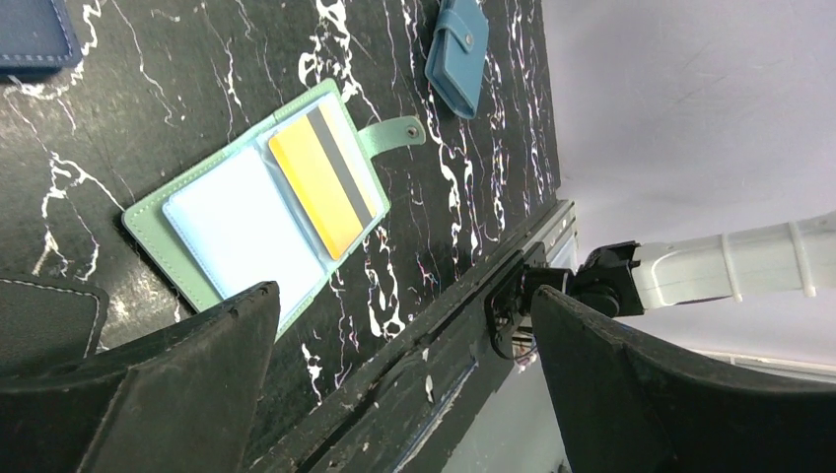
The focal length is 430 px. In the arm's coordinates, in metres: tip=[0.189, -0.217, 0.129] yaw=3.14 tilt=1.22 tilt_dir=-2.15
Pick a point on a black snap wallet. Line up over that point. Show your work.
Black snap wallet: pixel (53, 309)
Where the gripper would land: (221, 279)
Offset right in the picture ≈ -0.069 m
Offset up in the picture ≈ -0.007 m
Picture right, in the arm's axes = (cos(yaw), sin(yaw)) = (cos(3.14), sin(3.14)) = (-1.000, 0.002)
Picture up, in the arm's axes = (-sin(yaw), cos(yaw)) = (-0.002, -1.000)
Move = offset right × picture right + offset up × picture up = -0.069 × (-1.000, 0.002) + (-0.007) × (-0.002, -1.000) = (0.069, 0.007) m
Goal = tip + move = (0.189, -0.217) + (0.069, 0.007) = (0.258, -0.210) m
Distance to move = √(0.069² + 0.007²) = 0.069 m
Lined up to begin with (within 0.02 m)? 0.069 ≥ 0.02, so no
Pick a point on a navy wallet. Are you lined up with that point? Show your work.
Navy wallet: pixel (38, 43)
Where the gripper would land: (221, 279)
Offset right in the picture ≈ -0.075 m
Offset up in the picture ≈ 0.085 m
Picture right, in the arm's axes = (cos(yaw), sin(yaw)) = (cos(3.14), sin(3.14)) = (-1.000, 0.002)
Picture up, in the arm's axes = (-sin(yaw), cos(yaw)) = (-0.002, -1.000)
Move = offset right × picture right + offset up × picture up = -0.075 × (-1.000, 0.002) + 0.085 × (-0.002, -1.000) = (0.075, -0.085) m
Goal = tip + move = (0.189, -0.217) + (0.075, -0.085) = (0.264, -0.302) m
Distance to move = √(0.075² + (-0.085)²) = 0.113 m
Lined up (within 0.02 m)? 0.113 ≥ 0.02, so no
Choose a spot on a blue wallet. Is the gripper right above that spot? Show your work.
Blue wallet: pixel (453, 68)
Where the gripper would land: (221, 279)
Offset right in the picture ≈ 0.207 m
Offset up in the picture ≈ 0.176 m
Picture right, in the arm's axes = (cos(yaw), sin(yaw)) = (cos(3.14), sin(3.14)) = (-1.000, 0.002)
Picture up, in the arm's axes = (-sin(yaw), cos(yaw)) = (-0.002, -1.000)
Move = offset right × picture right + offset up × picture up = 0.207 × (-1.000, 0.002) + 0.176 × (-0.002, -1.000) = (-0.207, -0.176) m
Goal = tip + move = (0.189, -0.217) + (-0.207, -0.176) = (-0.018, -0.393) m
Distance to move = √((-0.207)² + (-0.176)²) = 0.272 m
Lined up (within 0.02 m)? 0.272 ≥ 0.02, so no
